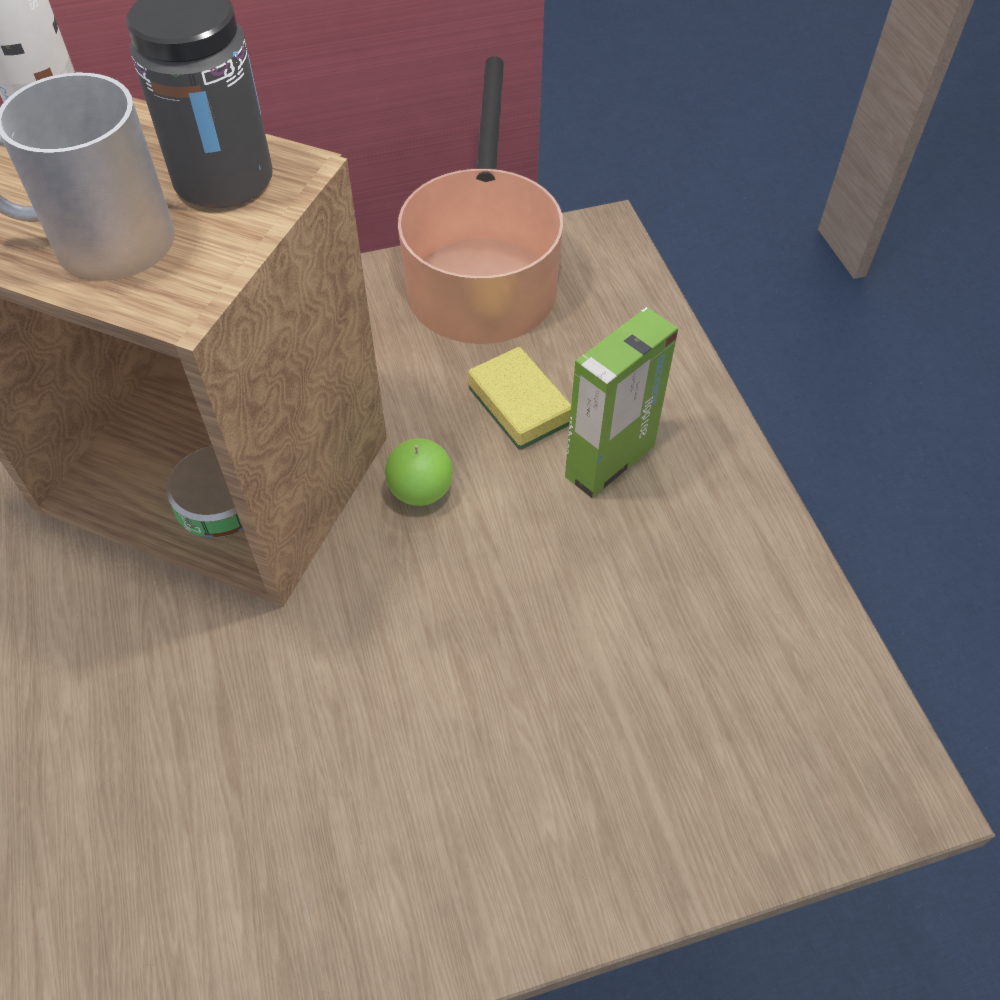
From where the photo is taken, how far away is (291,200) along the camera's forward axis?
2.350 ft

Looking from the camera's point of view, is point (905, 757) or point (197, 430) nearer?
point (905, 757)

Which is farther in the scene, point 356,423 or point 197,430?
point 197,430

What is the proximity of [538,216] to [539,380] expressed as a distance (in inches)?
8.37

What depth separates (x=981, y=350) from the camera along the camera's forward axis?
86.70 inches

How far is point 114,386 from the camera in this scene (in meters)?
0.995

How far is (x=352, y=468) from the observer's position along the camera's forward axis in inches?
37.35

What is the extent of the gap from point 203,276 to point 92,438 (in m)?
0.384

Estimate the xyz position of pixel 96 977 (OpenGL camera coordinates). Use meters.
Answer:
(-0.288, -0.340, -0.728)

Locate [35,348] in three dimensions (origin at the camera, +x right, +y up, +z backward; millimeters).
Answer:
(-397, 130, -874)

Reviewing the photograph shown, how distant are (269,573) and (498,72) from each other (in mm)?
655

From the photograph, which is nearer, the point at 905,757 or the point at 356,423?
the point at 905,757

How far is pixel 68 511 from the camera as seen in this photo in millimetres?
943

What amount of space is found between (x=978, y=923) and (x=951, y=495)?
802 millimetres

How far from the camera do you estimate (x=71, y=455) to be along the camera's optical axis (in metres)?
0.967

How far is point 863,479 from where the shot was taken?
2.004 metres

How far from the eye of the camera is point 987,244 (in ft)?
7.862
